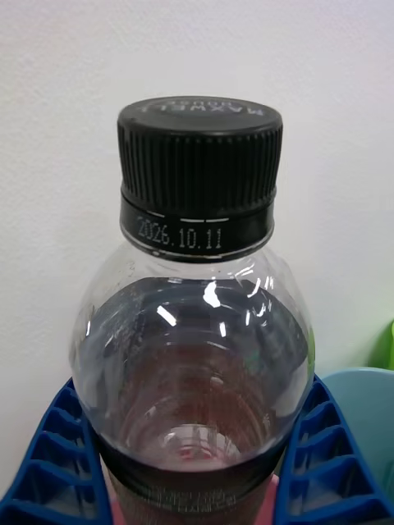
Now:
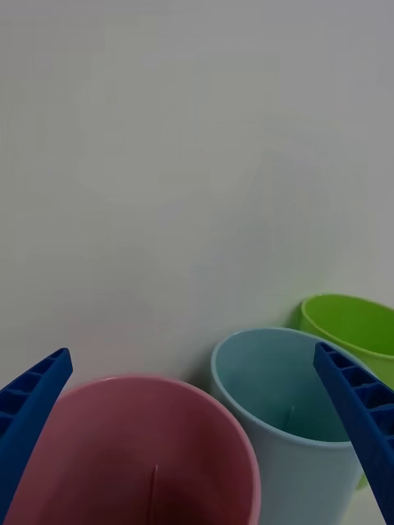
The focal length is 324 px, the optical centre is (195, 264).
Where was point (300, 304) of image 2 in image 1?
[386, 326]
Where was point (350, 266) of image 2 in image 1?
out of view
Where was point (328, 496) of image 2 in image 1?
out of view
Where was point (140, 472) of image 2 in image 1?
out of view
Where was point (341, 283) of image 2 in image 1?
out of view
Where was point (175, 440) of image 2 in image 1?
out of view
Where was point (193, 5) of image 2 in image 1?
out of view
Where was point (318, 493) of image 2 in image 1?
out of view
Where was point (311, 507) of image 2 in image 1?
out of view
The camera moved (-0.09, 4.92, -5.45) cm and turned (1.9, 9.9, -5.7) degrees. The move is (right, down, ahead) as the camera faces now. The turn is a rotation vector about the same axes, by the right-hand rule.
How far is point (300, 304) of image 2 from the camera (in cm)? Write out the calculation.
In image 1: (386, 326)
Lens distortion: small
With the camera's turn undone = (386, 326) rotated by (-1.9, -9.9, 5.7) degrees = (311, 347)
Disparity in y = 347 - 304 = 43 px
Pixels from centre = 347 - 264 = 83 px
Depth = (focal length * move down - pixels from centre * move ahead) / disparity = (324 * 4.92 - 83 * (-5.45)) / 43 = (1594.08 - (-452.35)) / 43 = 2046.43 / 43 = 47.6 cm
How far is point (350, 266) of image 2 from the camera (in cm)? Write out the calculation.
In image 1: out of view, so can't triangulate
Depth by eye ~ 53.6 cm
